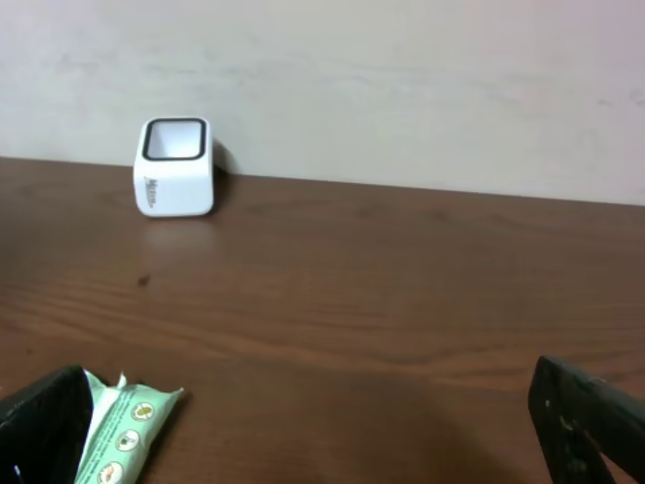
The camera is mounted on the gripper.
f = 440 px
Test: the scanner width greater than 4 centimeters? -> Yes
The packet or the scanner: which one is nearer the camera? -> The packet
